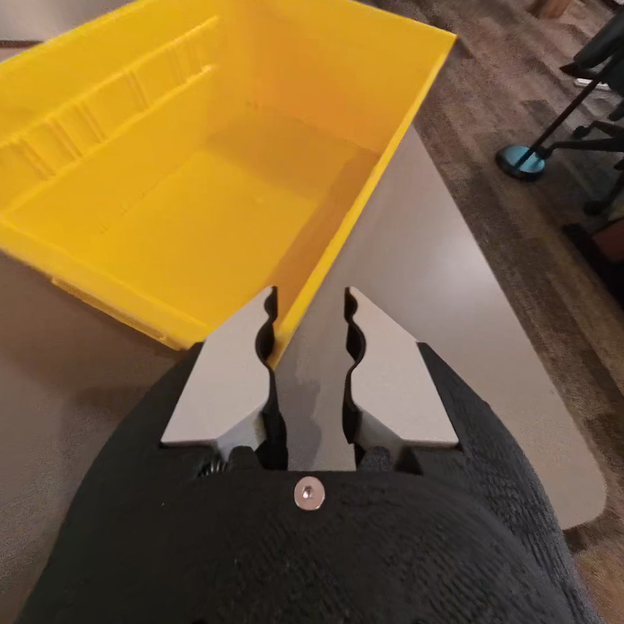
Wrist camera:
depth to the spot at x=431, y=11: 206.9 cm
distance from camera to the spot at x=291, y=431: 17.4 cm
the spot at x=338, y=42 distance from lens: 22.4 cm
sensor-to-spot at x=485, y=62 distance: 179.5 cm
